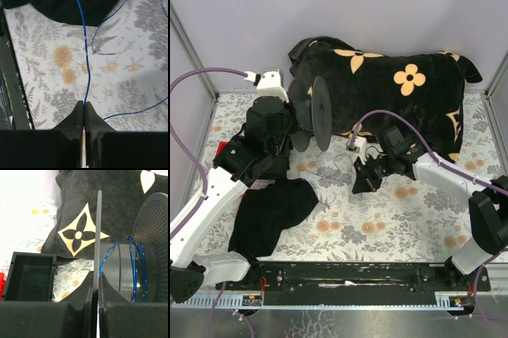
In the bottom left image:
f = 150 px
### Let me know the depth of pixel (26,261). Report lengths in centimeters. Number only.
47.6

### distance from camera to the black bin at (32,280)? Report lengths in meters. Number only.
0.485

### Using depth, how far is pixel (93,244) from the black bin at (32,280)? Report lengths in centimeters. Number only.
22.2

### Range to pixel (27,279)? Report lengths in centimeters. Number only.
48.6

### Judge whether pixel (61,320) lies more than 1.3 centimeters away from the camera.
yep

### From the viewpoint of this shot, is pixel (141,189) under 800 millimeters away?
yep

